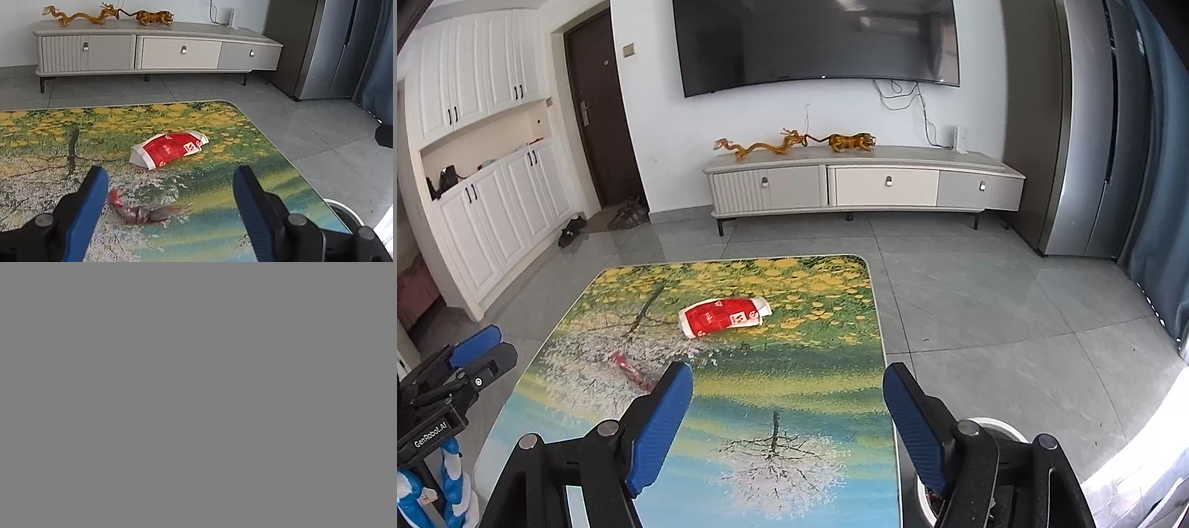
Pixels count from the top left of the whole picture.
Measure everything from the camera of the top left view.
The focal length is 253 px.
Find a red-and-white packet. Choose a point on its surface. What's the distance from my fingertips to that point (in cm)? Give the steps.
Where the fingertips would meet: pixel (170, 169), depth ≈ 13.1 cm
Red-and-white packet: pixel (170, 150), depth ≈ 39.9 cm
Forward = object depth - fingertip depth = 39.9 - 13.1 = 26.8 cm
Right of the fingertips ≈ 0.0 cm
Down from the fingertips ≈ 4.0 cm
Total distance = √(forward² + right² + down²) = √(26.8² + 0.0² + 4.0²) = 27.1 cm
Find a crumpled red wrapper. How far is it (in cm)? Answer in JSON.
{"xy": [148, 211], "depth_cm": 32.4}
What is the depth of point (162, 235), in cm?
29.2
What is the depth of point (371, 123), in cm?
168.6
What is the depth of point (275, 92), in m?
1.97
